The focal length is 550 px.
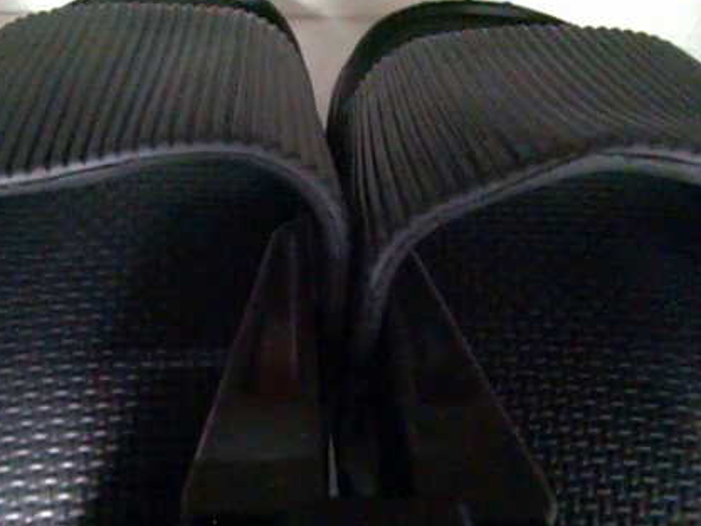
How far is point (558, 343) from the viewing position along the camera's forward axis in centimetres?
20.4

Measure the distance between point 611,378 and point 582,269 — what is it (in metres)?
0.044

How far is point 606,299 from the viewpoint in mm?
220

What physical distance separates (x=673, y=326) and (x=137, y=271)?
20.3 centimetres

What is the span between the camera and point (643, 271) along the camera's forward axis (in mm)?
227

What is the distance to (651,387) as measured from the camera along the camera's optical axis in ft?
0.678

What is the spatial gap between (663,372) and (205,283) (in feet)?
0.557

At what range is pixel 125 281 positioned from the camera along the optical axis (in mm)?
194

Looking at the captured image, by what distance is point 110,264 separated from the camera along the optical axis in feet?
0.641

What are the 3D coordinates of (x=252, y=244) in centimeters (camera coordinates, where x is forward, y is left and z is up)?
(20.7, 3.8, 0.7)

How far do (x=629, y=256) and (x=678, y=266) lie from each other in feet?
0.068

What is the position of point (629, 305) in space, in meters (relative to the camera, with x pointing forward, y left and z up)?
(0.220, -0.106, -0.016)

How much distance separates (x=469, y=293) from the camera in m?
0.204

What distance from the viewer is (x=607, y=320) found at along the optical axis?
215 millimetres

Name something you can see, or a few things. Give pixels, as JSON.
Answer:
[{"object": "black slippers", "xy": [150, 163]}]
